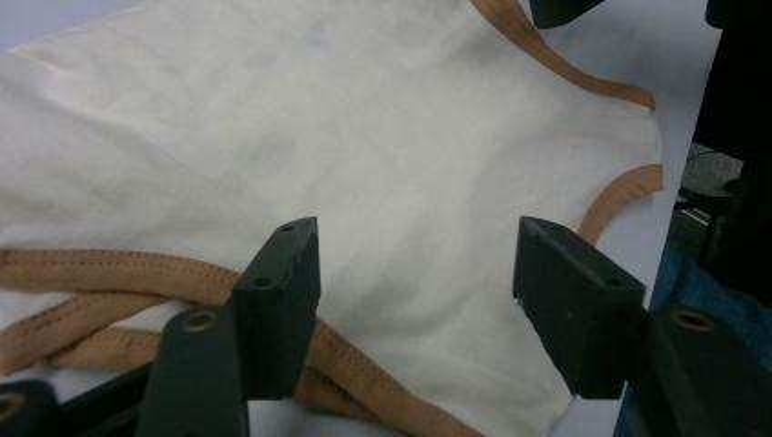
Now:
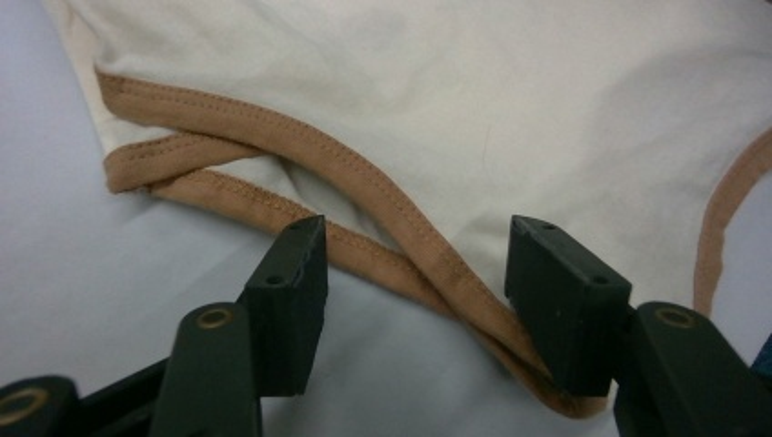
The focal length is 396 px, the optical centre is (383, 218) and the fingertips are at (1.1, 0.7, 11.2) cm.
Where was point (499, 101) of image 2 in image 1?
[387, 204]
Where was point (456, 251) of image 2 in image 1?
[368, 357]
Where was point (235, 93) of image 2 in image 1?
[135, 245]
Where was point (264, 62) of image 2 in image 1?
[162, 209]
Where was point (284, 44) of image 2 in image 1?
[180, 188]
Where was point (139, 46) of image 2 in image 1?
[24, 216]
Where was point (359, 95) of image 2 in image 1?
[259, 223]
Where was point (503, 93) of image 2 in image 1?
[389, 196]
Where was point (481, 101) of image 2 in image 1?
[371, 207]
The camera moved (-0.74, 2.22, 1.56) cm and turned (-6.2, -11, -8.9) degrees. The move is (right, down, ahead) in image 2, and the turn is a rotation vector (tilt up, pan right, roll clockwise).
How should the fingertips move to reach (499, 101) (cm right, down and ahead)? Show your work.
Match in image 1: (387, 204)
Lens distortion: small
With the camera's turn undone = (387, 204) rotated by (6.2, 11, 8.9) degrees = (470, 167)
Parallax in y = 167 - 101 = 66 px
Pixels from centre = 167 - 218 = -51 px
Depth = (focal length * move down - pixels from centre * move ahead) / parallax = (396 * 2.22 - (-51) * 1.56) / 66 = (879.12 - (-79.56)) / 66 = 958.68 / 66 = 14.5 cm
Right of the camera = (x - centre x) * depth / focal length = (499 - 383) * 14.5 / 396 = 4.2 cm
Down from the camera = (y - centre y) * depth / focal length = (101 - 218) * 14.5 / 396 = -4.3 cm
Offset = (right, down, depth) - fingertips = (4.2, -4.3, 14.5) - (1.1, 0.7, 11.2) = (3.1, -5.0, 3.3) cm
If I closed now, would that point be between the fingertips? no
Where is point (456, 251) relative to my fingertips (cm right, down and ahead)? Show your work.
Match in image 1: (368, 357)
Lens distortion: small
With the camera's turn undone = (368, 357) rotated by (6.2, 11, 8.9) degrees = (426, 313)
Parallax in y = 313 - 251 = 62 px
Pixels from centre = 313 - 218 = 95 px
Depth = (focal length * move down - pixels from centre * move ahead) / parallax = (396 * 2.22 - 95 * 1.56) / 62 = (879.12 - 148.2) / 62 = 730.92 / 62 = 11.8 cm
Right of the camera = (x - centre x) * depth / focal length = (456 - 383) * 11.8 / 396 = 2.2 cm
Down from the camera = (y - centre y) * depth / focal length = (251 - 218) * 11.8 / 396 = 1.0 cm
Offset = (right, down, depth) - fingertips = (2.2, 1.0, 11.8) - (1.1, 0.7, 11.2) = (1.1, 0.3, 0.6) cm
If I closed now, would that point be between the fingertips? yes
